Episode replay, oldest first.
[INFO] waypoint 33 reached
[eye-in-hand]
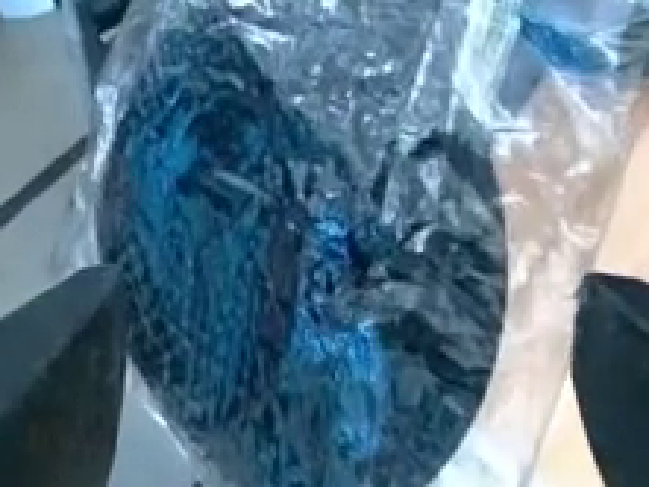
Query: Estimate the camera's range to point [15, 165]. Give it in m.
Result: 2.273 meters
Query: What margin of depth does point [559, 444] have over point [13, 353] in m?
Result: 0.294 meters
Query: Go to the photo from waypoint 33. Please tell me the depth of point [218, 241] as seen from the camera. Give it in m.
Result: 0.123 meters
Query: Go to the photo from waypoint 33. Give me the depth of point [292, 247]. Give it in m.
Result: 0.120 meters
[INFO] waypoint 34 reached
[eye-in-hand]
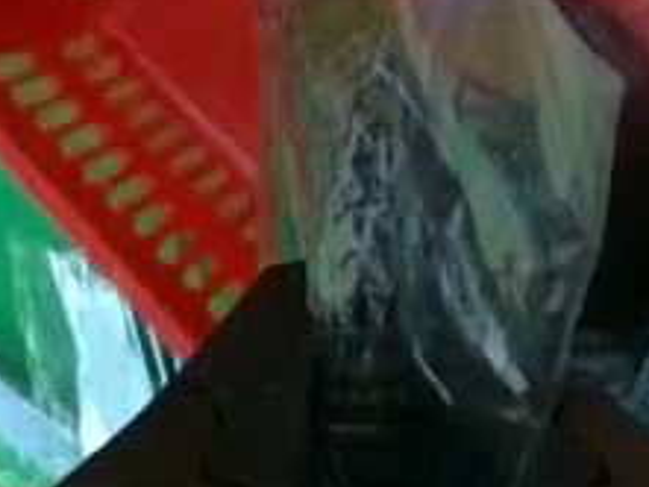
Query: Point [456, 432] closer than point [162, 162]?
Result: yes
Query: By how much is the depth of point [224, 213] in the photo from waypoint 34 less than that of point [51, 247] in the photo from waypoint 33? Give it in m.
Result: 1.782 meters
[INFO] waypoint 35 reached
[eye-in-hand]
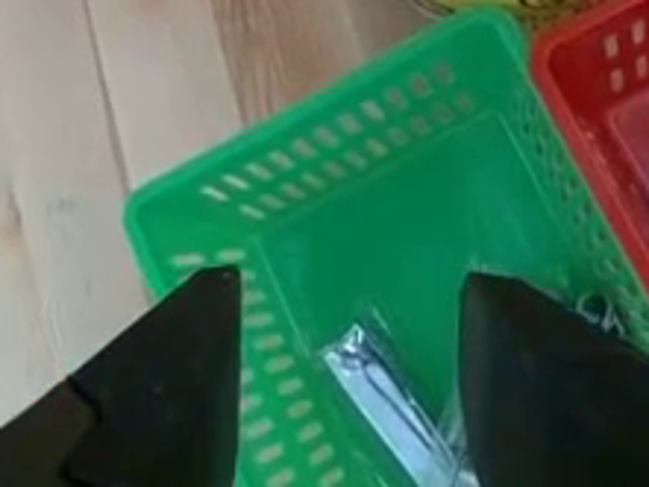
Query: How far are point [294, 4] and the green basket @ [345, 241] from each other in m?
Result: 0.078 meters
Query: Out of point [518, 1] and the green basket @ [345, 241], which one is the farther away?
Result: the green basket @ [345, 241]
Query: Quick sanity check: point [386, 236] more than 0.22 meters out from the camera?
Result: yes
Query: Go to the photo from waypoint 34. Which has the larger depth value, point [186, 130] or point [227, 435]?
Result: point [186, 130]
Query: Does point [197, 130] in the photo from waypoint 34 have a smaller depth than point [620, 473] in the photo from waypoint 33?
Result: no
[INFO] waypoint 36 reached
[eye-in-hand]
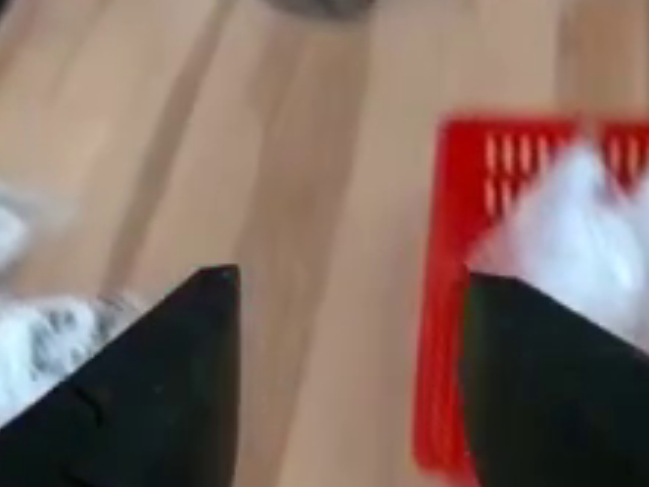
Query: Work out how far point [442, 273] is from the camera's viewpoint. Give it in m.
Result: 0.360 meters
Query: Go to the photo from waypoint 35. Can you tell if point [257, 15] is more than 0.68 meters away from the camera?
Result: no
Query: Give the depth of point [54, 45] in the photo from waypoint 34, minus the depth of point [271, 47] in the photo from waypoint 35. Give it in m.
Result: -0.104 meters
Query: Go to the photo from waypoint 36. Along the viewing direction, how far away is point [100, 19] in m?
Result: 0.540 meters
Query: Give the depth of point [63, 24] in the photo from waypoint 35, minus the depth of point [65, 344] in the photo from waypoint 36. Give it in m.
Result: -0.056 meters
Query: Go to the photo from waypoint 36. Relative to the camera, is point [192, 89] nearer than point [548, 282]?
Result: no
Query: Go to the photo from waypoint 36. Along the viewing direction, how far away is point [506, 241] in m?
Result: 0.374 meters
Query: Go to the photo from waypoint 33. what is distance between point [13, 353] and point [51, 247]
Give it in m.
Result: 1.985 meters
